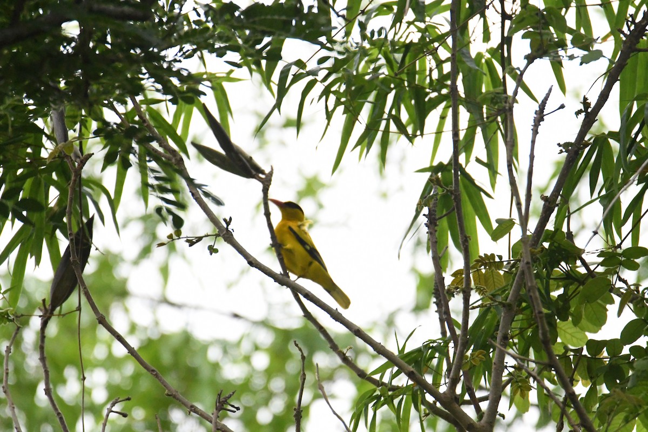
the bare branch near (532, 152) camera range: 143 cm
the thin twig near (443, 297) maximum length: 38 cm
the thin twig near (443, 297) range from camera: 158 cm
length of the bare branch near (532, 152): 21 cm
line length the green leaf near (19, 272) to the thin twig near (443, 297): 88 cm
